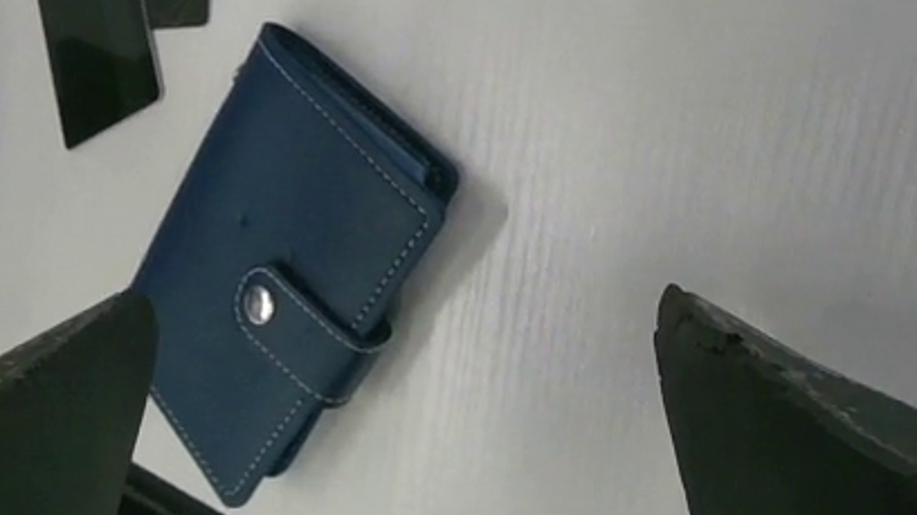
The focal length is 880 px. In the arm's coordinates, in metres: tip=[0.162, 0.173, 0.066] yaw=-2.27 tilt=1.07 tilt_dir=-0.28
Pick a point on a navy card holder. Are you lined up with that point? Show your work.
Navy card holder: at (309, 205)
Going straight down, the gripper lands at: (561, 295)
Gap right in the picture: about -0.060 m
Gap up in the picture: about 0.020 m
Picture right, in the arm's axes = (cos(yaw), sin(yaw)) = (cos(-2.27), sin(-2.27)) = (-0.644, -0.765)
Picture up, in the arm's axes = (-sin(yaw), cos(yaw)) = (0.765, -0.644)
Move = gap right * picture right + gap up * picture up = -0.060 * (-0.644, -0.765) + 0.020 * (0.765, -0.644) = (0.054, 0.033) m
Target = tip + move = (0.162, 0.173) + (0.054, 0.033) = (0.216, 0.206) m
Length of the move = sqrt(0.054^2 + 0.033^2) = 0.063 m
Lined up (within 0.02 m)? 0.063 >= 0.02, so no
